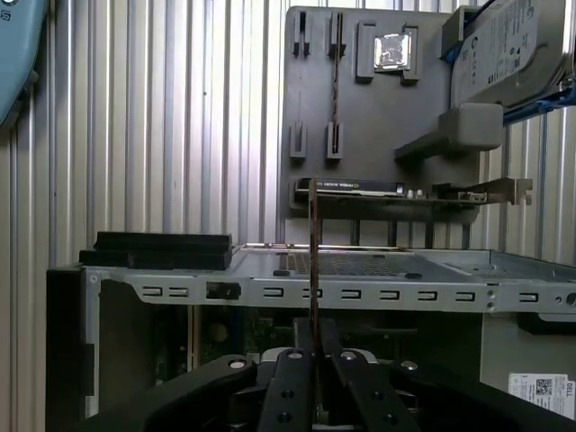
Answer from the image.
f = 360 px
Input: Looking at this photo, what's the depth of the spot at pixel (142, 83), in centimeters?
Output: 36.2
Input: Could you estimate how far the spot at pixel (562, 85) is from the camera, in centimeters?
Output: 22.4
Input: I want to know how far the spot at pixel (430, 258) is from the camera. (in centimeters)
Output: 36.2
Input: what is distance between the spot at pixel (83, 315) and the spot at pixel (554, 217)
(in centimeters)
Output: 44.1
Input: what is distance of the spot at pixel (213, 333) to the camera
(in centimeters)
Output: 35.6
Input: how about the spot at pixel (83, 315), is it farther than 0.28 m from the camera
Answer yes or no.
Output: no
